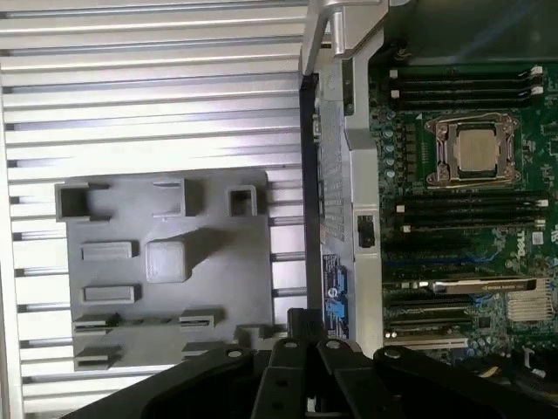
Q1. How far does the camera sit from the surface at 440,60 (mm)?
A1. ~354 millimetres

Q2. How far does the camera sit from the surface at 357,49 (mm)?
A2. ~219 millimetres

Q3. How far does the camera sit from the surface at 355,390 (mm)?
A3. ~81 millimetres

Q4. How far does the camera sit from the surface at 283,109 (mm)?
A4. ~377 millimetres

